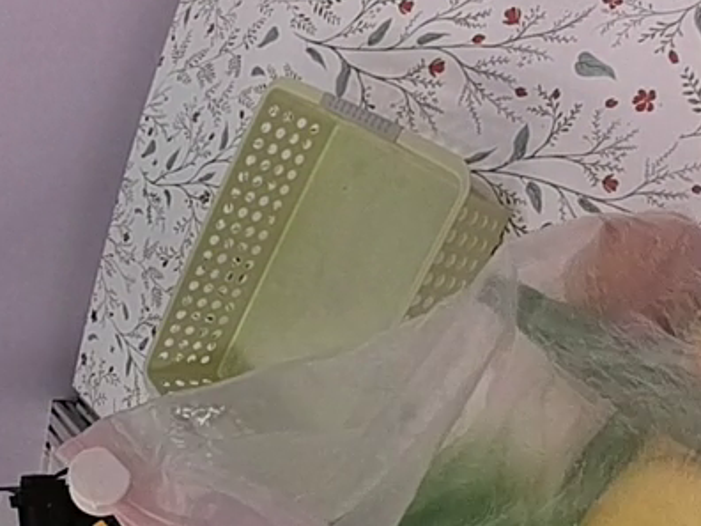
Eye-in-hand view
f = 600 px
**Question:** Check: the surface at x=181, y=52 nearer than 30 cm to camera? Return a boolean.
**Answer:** false

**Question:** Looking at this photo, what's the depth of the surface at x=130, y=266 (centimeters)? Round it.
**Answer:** The depth is 71 cm.

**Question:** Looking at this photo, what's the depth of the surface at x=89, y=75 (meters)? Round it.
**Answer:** Roughly 0.73 m.

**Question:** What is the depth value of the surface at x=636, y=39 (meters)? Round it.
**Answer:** Roughly 0.36 m.

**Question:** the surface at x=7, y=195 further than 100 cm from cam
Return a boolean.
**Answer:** false

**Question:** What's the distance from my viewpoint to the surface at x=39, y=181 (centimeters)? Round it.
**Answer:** About 71 cm.

